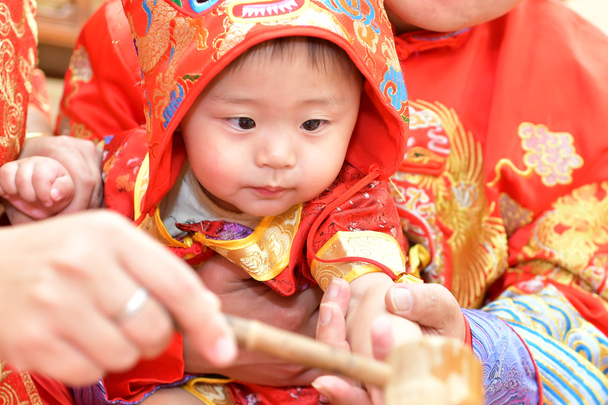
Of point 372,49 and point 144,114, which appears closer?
point 372,49

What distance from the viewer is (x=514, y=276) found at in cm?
123

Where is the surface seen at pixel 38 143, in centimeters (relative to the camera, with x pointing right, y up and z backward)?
(-26, 6, -109)

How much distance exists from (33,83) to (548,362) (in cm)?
64

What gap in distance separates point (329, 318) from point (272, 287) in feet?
0.55

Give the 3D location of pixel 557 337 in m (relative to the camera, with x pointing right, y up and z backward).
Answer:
(0.27, -0.14, -1.11)

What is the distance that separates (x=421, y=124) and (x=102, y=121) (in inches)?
14.1

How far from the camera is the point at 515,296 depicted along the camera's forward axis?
116 cm

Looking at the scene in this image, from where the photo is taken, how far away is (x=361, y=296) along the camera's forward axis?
92 centimetres

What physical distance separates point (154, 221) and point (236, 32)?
0.74 ft

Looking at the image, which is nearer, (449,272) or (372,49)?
(372,49)

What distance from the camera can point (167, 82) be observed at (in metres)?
0.95

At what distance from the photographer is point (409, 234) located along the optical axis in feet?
3.86

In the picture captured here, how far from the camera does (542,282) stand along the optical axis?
3.90 ft

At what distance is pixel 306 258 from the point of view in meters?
1.04

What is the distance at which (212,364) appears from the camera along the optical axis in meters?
0.92

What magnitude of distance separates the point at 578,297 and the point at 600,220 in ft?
0.37

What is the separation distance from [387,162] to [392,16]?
10.1 inches

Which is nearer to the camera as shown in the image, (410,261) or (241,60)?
(241,60)

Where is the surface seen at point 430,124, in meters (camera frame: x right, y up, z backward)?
(0.14, 0.09, -1.23)

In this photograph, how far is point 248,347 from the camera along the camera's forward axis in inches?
21.4
